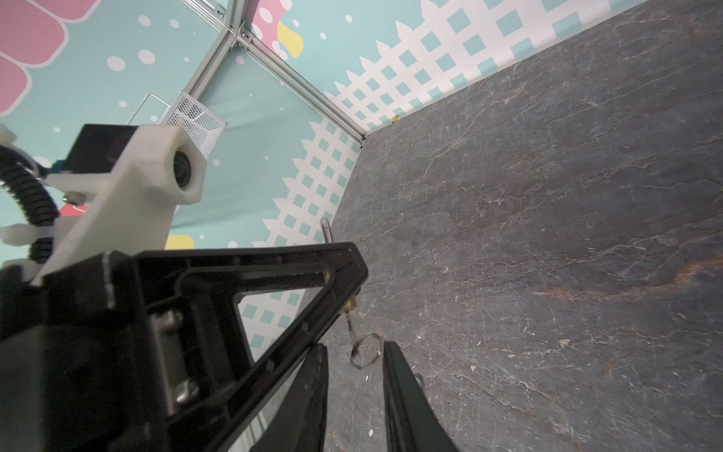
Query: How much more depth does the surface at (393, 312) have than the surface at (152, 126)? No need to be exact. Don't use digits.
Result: Twenty-six centimetres.
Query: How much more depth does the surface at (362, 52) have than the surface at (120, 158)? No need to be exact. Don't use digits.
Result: Forty-five centimetres.
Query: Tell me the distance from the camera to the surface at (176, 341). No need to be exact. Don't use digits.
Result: Eight centimetres.
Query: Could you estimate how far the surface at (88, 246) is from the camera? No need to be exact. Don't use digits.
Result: Nine centimetres.
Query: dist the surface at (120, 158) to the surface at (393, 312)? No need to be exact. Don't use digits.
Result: Thirty-six centimetres.
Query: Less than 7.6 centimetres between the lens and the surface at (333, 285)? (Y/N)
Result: N.
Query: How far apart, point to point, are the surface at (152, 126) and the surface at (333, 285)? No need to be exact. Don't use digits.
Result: Twelve centimetres.
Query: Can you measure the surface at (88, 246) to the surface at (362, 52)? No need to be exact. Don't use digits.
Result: Sixty centimetres.
